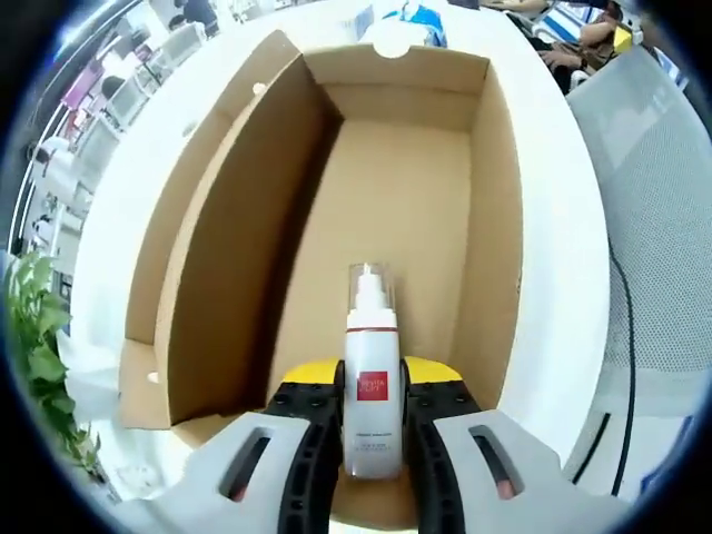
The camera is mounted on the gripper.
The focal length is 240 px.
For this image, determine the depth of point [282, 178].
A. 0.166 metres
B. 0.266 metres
A. 0.166 metres
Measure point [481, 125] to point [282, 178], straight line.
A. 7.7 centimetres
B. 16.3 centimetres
B. 16.3 centimetres
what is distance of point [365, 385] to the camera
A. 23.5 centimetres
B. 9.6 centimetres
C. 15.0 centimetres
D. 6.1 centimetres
B. 9.6 centimetres
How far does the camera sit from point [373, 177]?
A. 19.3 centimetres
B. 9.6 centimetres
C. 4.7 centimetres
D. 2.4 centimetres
A. 19.3 centimetres
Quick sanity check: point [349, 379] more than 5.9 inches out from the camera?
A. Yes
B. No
B. No
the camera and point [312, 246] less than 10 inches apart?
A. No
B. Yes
B. Yes
